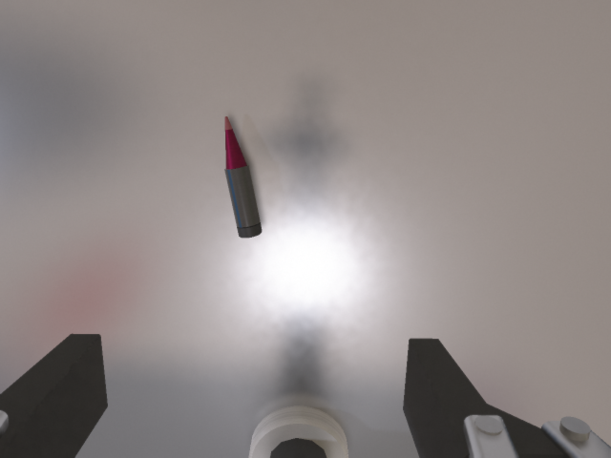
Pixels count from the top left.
depth at the spot at (318, 159) = 361 millimetres
d_depth(the spot at (513, 382), the marker @ (241, 187)) = 64 millimetres
the spot at (198, 361) camera range = 411 millimetres
depth reading for the spot at (34, 234) = 381 millimetres
the spot at (407, 141) camera distance = 356 millimetres
